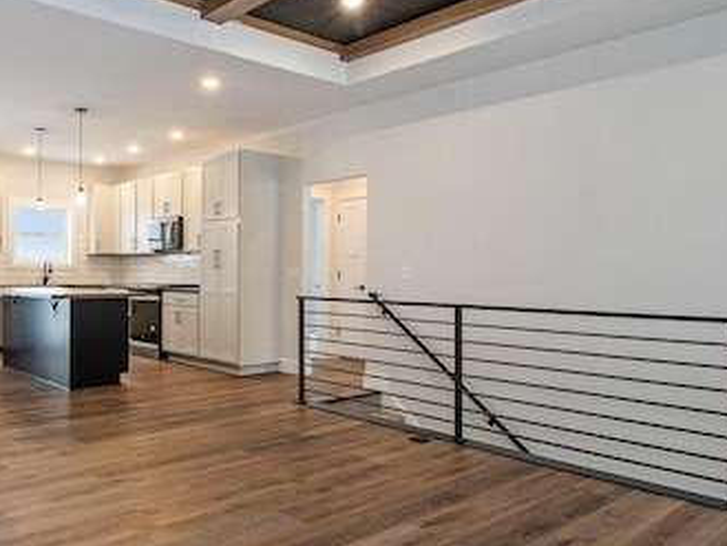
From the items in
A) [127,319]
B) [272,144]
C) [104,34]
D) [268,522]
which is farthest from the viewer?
[272,144]

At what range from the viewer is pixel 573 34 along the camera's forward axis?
477 centimetres

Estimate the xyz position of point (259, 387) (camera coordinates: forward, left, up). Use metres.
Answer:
(6.42, 1.05, -1.13)

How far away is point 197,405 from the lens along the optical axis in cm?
547

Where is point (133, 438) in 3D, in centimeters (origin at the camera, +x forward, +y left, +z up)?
(433, 158, -114)

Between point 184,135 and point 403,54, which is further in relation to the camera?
point 184,135

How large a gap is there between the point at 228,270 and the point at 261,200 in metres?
0.87

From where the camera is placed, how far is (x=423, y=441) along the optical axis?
474cm

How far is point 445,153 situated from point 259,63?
185cm

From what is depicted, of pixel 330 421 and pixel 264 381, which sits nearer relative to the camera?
pixel 330 421

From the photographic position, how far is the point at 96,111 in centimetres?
626

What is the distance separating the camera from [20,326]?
6.74 metres

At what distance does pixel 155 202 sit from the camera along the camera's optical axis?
8.54m

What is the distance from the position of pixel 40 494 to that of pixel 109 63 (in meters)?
3.18

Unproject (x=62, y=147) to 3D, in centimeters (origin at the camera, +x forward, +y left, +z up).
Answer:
(805, 398, 167)

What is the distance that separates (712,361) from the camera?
15.1 feet

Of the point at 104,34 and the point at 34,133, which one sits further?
the point at 34,133

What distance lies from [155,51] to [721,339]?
422 cm

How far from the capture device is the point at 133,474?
3.63 meters

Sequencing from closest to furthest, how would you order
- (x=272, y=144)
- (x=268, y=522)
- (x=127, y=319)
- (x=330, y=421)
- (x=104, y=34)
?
(x=268, y=522) < (x=104, y=34) < (x=330, y=421) < (x=127, y=319) < (x=272, y=144)

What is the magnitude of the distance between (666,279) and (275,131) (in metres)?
4.33

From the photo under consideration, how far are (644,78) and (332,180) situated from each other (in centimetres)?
308

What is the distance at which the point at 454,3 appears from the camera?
15.8ft
